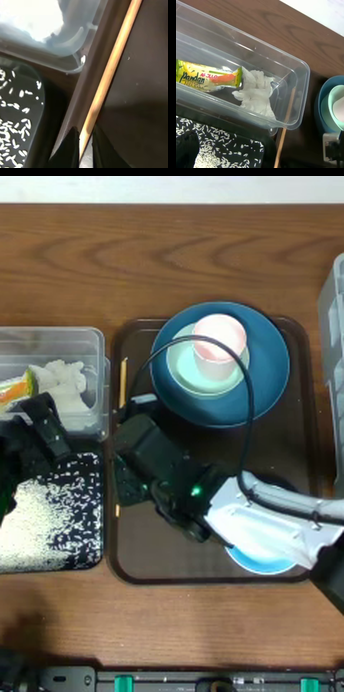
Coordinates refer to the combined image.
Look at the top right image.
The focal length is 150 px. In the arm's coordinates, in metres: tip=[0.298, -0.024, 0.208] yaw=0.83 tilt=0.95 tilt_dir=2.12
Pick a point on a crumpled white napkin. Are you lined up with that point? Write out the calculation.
Crumpled white napkin: at (255, 93)
Spot straight below the gripper: (224, 148)
Error right in the image ~ 0.041 m
Error up in the image ~ 0.099 m
Image right, in the arm's axes = (cos(yaw), sin(yaw)) = (cos(0.83), sin(0.83)) = (0.675, 0.738)
Image up, in the arm's axes = (-sin(yaw), cos(yaw)) = (-0.738, 0.675)
Move = error right * image right + error up * image up = 0.041 * (0.675, 0.738) + 0.099 * (-0.738, 0.675) = (-0.045, 0.097) m
Goal = tip + move = (0.298, -0.024) + (-0.045, 0.097) = (0.253, 0.073) m
Length of the move = sqrt((-0.045)**2 + 0.097**2) = 0.107 m
Lined up (within 0.02 m)? 0.107 >= 0.02, so no
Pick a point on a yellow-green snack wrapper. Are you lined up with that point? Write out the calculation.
Yellow-green snack wrapper: at (206, 76)
Spot straight below the gripper: (224, 148)
Error right in the image ~ -0.053 m
Error up in the image ~ 0.132 m
Image right, in the arm's axes = (cos(yaw), sin(yaw)) = (cos(0.83), sin(0.83)) = (0.675, 0.738)
Image up, in the arm's axes = (-sin(yaw), cos(yaw)) = (-0.738, 0.675)
Move = error right * image right + error up * image up = -0.053 * (0.675, 0.738) + 0.132 * (-0.738, 0.675) = (-0.133, 0.050) m
Goal = tip + move = (0.298, -0.024) + (-0.133, 0.050) = (0.165, 0.026) m
Length of the move = sqrt((-0.133)**2 + 0.050**2) = 0.142 m
Lined up (within 0.02 m)? 0.142 >= 0.02, so no
